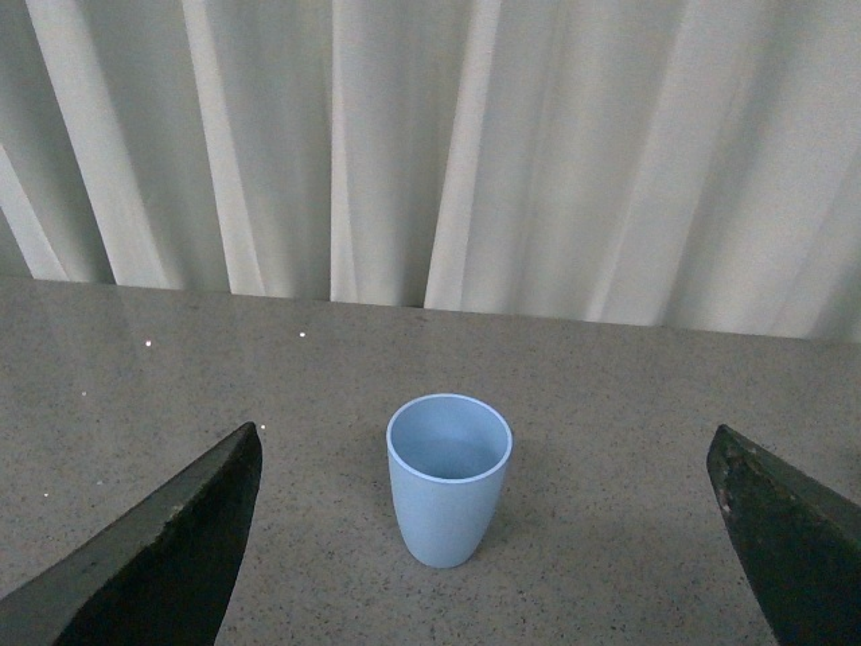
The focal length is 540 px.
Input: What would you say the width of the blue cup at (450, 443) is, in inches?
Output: about 2.7 in
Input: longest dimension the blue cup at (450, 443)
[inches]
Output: about 4.6 in
